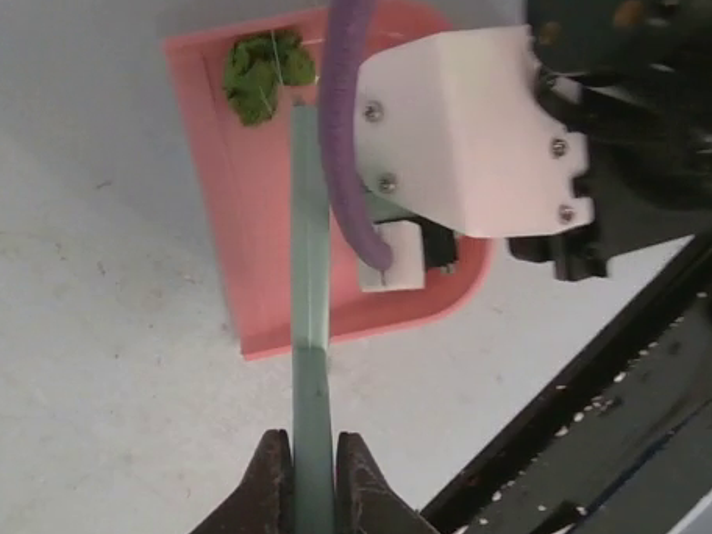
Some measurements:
true length of the green scrap: 4.0 cm.
depth to the green scrap: 28.8 cm.
